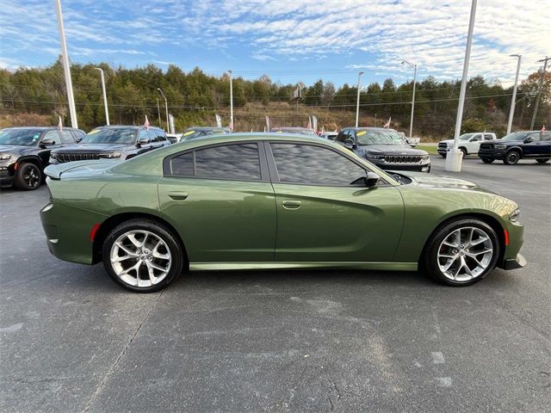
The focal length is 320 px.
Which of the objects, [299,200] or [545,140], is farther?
[545,140]

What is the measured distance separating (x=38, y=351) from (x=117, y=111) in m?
76.8

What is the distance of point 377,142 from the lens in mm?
10031

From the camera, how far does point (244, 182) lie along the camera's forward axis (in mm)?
3076

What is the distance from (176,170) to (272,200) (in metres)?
0.99

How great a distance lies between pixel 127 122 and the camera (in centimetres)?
7056

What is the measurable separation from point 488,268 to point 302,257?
1925 millimetres

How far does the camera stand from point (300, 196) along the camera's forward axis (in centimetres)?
303

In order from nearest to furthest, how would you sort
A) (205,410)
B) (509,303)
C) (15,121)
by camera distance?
(205,410)
(509,303)
(15,121)

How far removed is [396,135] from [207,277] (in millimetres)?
8903

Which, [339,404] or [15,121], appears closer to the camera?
[339,404]

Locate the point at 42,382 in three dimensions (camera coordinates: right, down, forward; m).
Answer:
(-1.47, 1.11, 2.04)

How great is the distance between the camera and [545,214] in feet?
21.3

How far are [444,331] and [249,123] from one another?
7046 centimetres

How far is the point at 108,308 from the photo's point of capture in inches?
115

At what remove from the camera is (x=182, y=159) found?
3.17 meters

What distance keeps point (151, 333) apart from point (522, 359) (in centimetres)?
273

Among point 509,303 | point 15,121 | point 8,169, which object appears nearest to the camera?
point 509,303

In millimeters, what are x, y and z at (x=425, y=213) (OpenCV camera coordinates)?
(1459, 71, 3141)

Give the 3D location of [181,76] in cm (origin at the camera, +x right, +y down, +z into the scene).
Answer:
(-2330, -3224, 7994)

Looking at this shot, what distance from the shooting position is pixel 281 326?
264 cm

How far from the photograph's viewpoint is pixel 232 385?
2.02 metres

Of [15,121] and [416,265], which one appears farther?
[15,121]
